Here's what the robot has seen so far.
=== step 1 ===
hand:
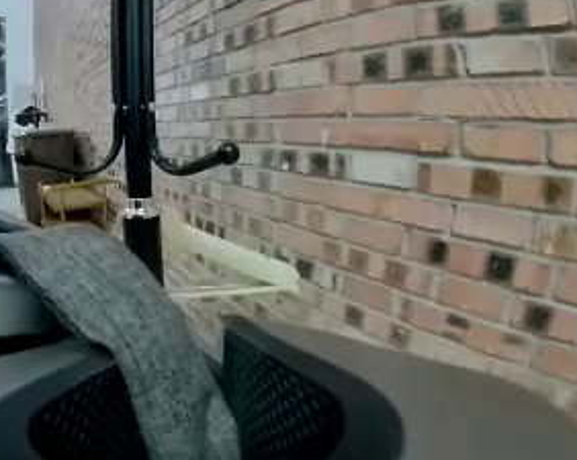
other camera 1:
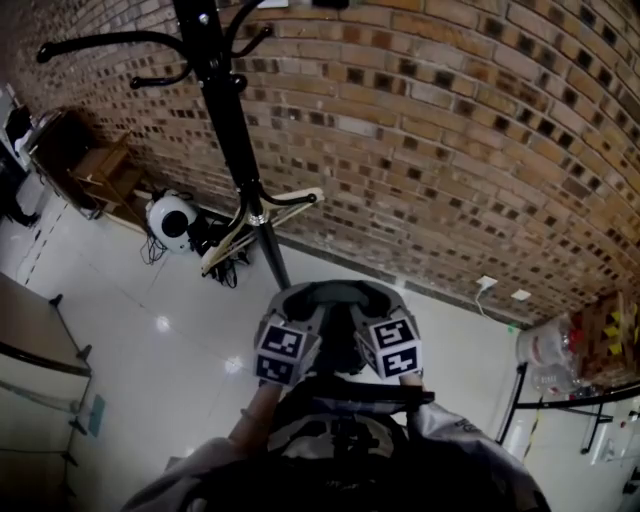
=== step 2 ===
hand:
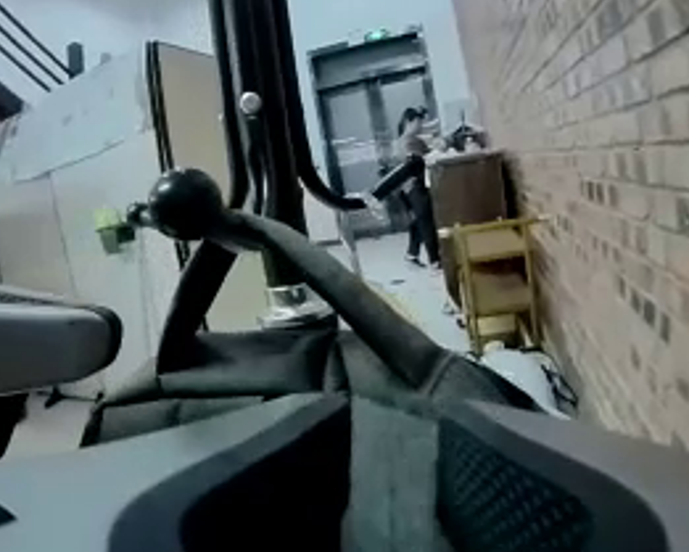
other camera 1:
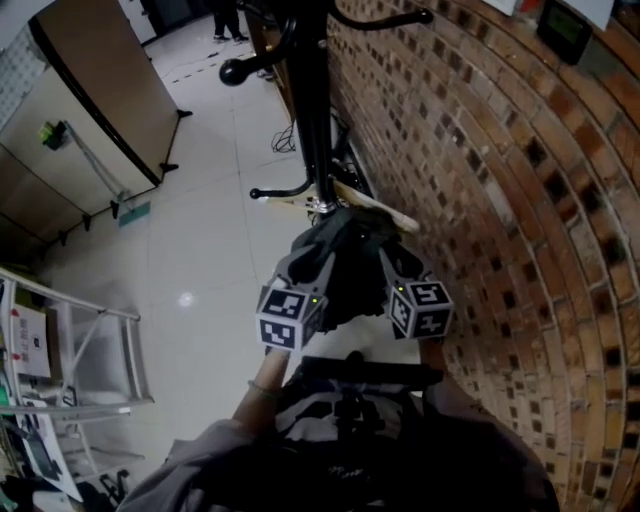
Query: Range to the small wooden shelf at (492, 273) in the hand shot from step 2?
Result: 179.5 centimetres
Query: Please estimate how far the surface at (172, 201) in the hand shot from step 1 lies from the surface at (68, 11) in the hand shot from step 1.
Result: 203.1 centimetres
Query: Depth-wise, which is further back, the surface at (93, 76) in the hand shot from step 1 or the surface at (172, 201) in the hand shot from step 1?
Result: The surface at (93, 76) in the hand shot from step 1
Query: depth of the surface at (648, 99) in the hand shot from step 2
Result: 40.0 centimetres
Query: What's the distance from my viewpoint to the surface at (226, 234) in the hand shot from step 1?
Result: 88.3 centimetres
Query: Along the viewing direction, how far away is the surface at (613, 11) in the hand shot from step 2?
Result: 42.0 centimetres
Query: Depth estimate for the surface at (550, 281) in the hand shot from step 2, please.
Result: 136.7 centimetres
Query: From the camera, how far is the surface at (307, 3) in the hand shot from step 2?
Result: 472.5 centimetres
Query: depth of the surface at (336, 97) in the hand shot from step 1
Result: 56.1 centimetres
